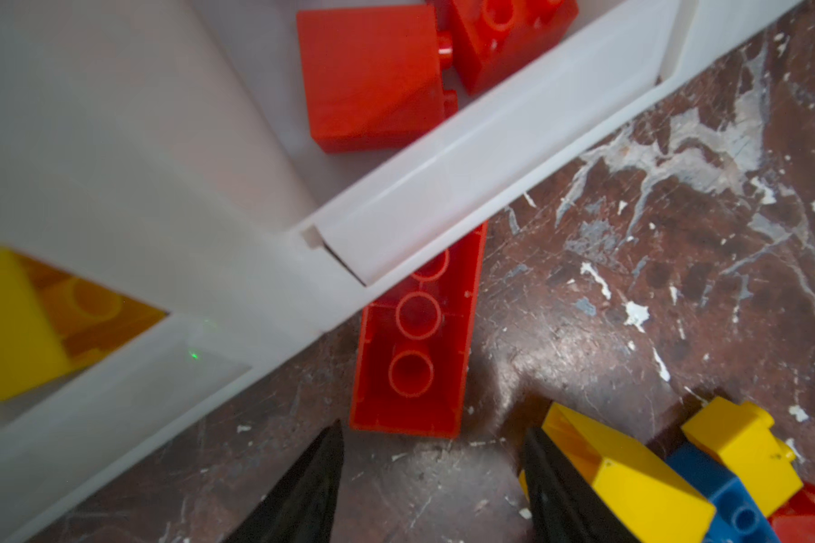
the yellow lego @ x=729, y=431 ahead of fingertips along the gripper's pointing direction (cm)	1.0
the blue brick @ x=740, y=525 position wrt fingertips (cm; use signs: + is right and up and forward)	(10.4, -3.0, -0.8)
in-plane offset from the gripper axis to the long red lego @ x=418, y=323 (cm; positive means right and up)	(-0.4, 3.4)
lateral correction for the yellow lego @ x=729, y=431	right
lens-to-long red lego @ x=418, y=323 distance (cm)	9.0
